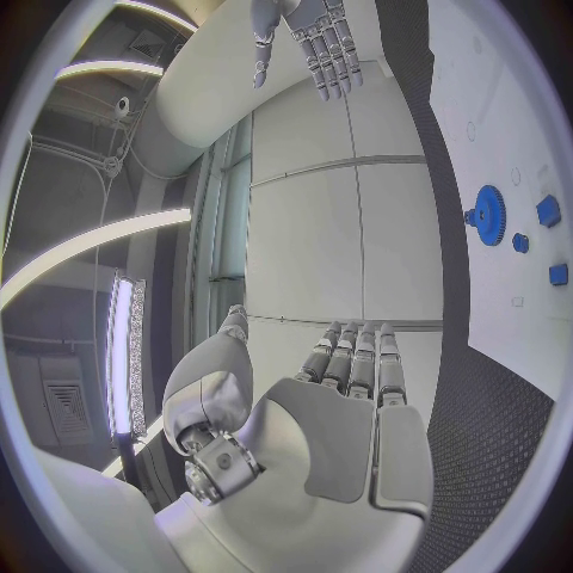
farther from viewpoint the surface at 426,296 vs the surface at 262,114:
surface at 262,114
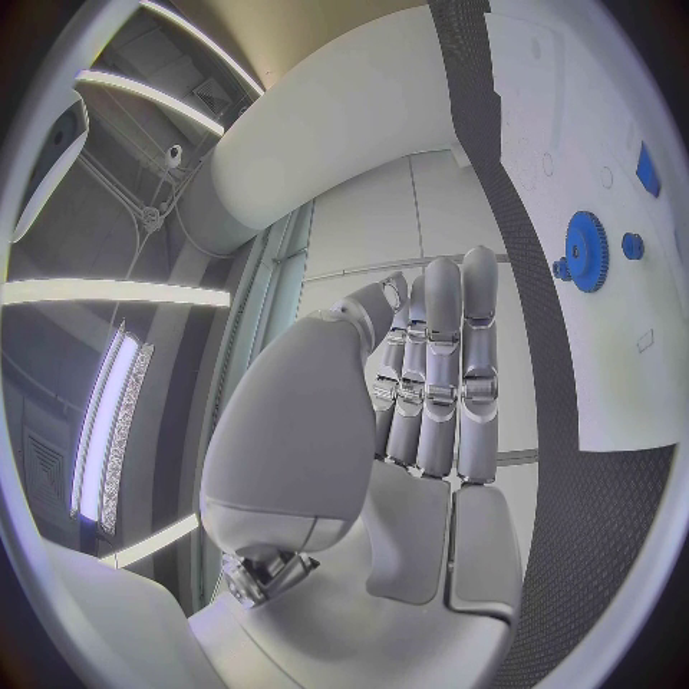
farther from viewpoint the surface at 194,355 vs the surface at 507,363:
surface at 194,355
